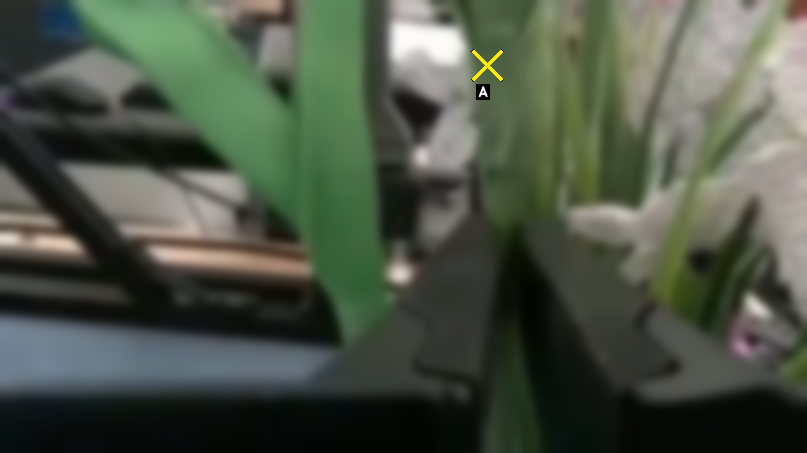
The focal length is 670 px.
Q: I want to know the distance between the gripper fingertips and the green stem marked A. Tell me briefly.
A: Measured at the fingertips, my distance to the green stem marked A is 1.2 inches.
